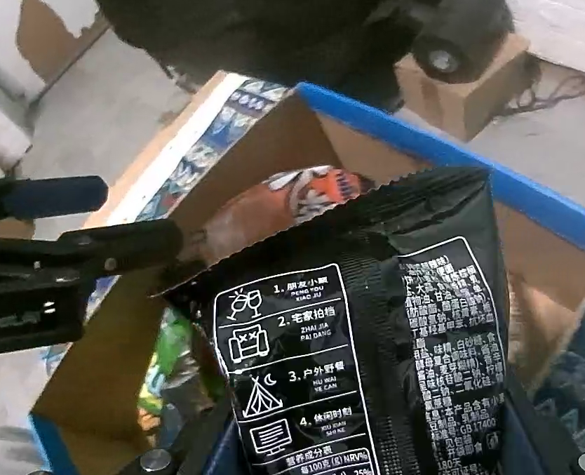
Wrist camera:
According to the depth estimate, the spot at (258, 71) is 24.9 inches from the camera.
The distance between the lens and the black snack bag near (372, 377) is 3.5 inches.
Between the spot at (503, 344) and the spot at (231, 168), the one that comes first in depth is the spot at (503, 344).
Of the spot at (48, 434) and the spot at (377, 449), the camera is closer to the spot at (377, 449).
